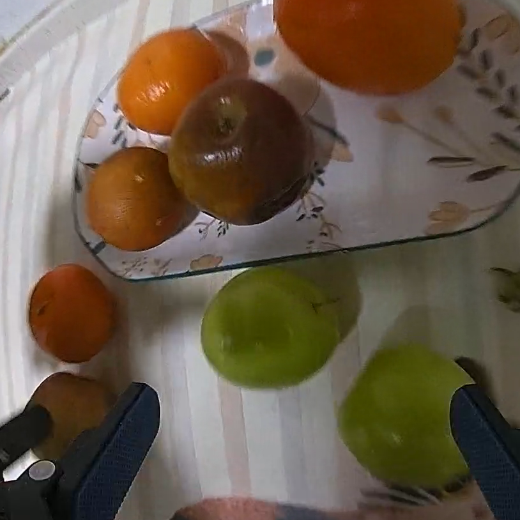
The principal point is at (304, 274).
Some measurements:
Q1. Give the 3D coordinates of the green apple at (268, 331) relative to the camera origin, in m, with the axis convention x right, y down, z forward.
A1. [-0.013, 0.020, 0.149]

